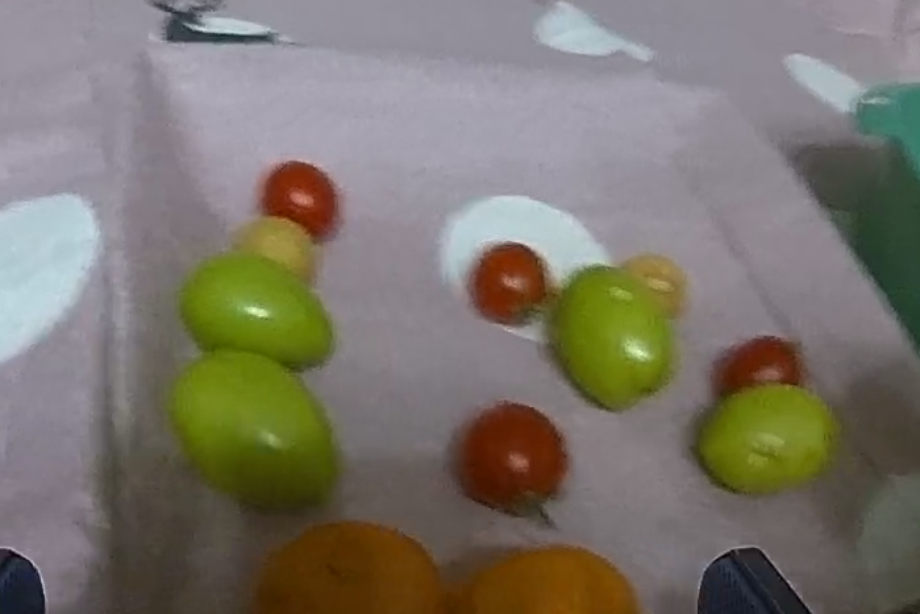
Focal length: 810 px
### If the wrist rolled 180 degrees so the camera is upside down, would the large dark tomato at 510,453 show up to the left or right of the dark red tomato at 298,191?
left

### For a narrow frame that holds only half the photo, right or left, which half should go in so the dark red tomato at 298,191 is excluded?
right

